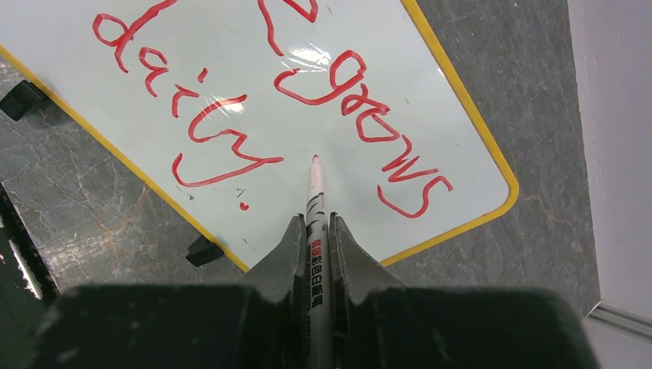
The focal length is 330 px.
Q1. Estimate how far from the lens pixel x=375, y=248 is. Answer in millimeters.
A1. 247

Q2. Which is the more distant of pixel x=533, y=60 and pixel x=440, y=171?
A2. pixel x=533, y=60

Q3. Please give distance of pixel x=428, y=274 from pixel x=440, y=171. Answer in millimeters.
A3. 240

Q4. In terms of distance from the camera, does pixel x=591, y=244 exceed pixel x=201, y=111?
A4. Yes.

Q5. So how far away from us is pixel x=543, y=279 in this picture, in millimeters?
A5. 518

Q6. depth from camera for pixel x=428, y=274
Answer in millimeters.
A6. 406

Q7. Give the 3D distance separating pixel x=375, y=248 and pixel x=543, y=279. Answer in millimeters.
A7. 421

